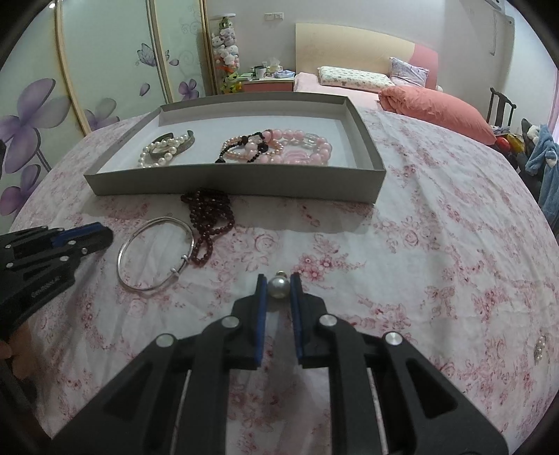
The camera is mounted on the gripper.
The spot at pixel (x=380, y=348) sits 0.062 metres from the camera.
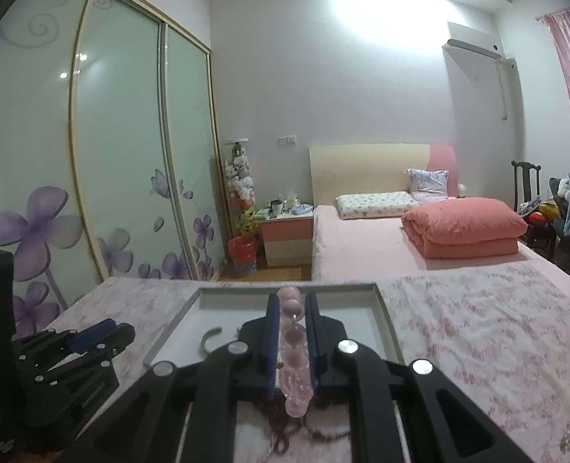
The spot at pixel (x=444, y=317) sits 0.313 metres from the camera.
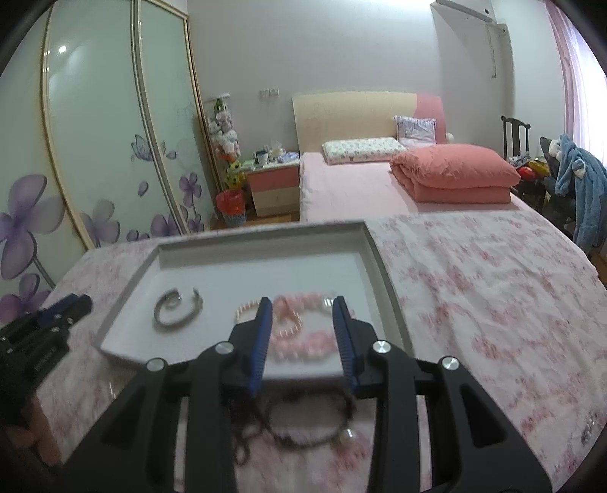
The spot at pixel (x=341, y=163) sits 1.672 metres from the camera.
